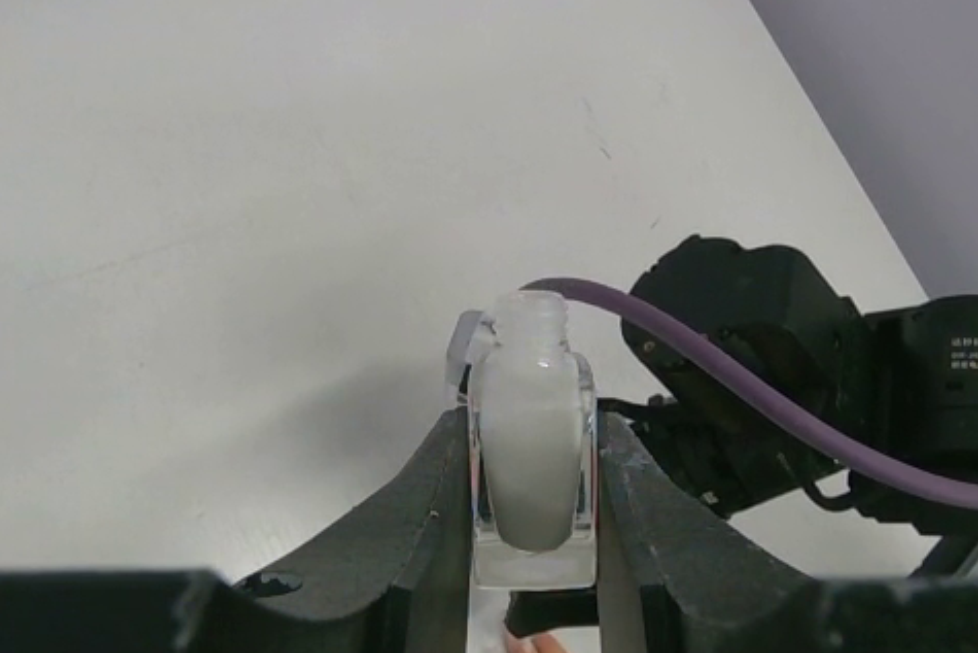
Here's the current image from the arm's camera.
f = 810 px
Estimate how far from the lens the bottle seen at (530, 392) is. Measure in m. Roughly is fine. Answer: Roughly 0.12m from the viewpoint.
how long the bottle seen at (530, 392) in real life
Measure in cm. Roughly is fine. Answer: I'd say 5cm.
